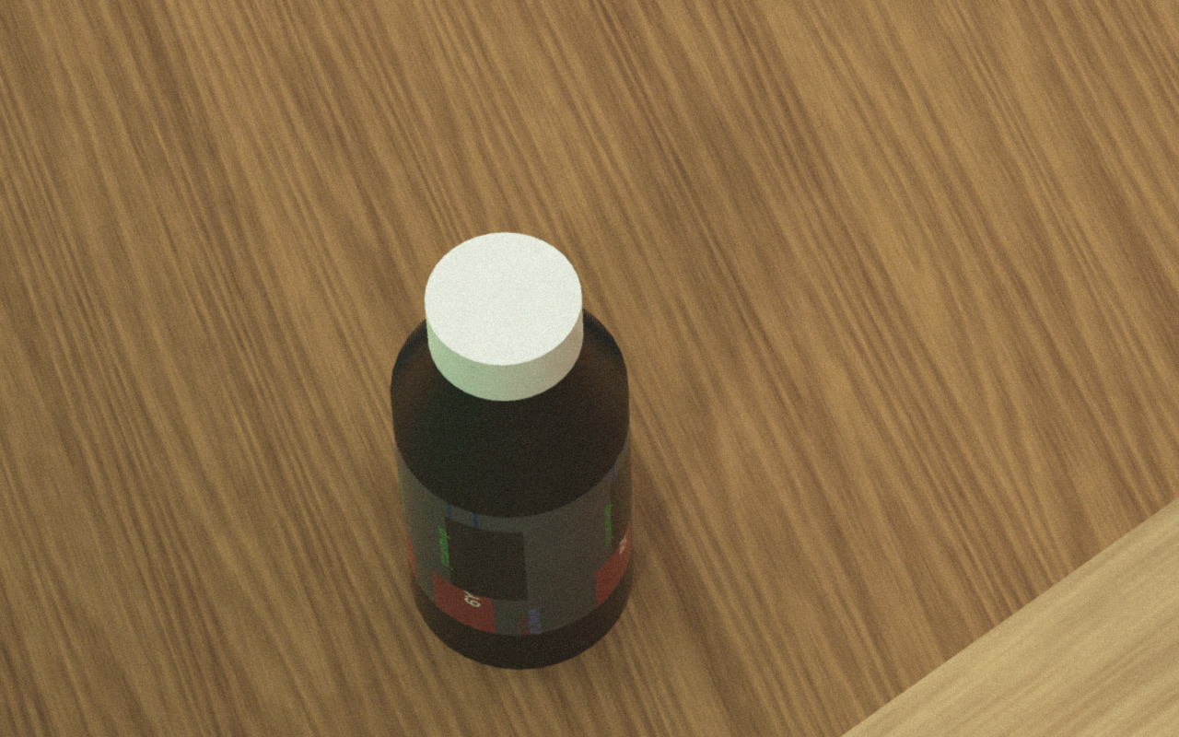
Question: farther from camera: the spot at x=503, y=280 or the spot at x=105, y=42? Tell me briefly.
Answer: The farther one is the spot at x=105, y=42.

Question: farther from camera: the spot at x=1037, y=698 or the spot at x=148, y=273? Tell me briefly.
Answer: The farther one is the spot at x=148, y=273.

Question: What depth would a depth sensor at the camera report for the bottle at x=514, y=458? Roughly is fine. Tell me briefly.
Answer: Somewhere near 910mm.

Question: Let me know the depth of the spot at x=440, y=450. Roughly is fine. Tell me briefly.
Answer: Close to 914mm.

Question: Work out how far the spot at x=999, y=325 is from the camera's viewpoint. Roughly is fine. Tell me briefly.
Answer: Its depth is about 1019mm.

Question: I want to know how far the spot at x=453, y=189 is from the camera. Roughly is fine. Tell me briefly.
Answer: It's about 1040mm away.

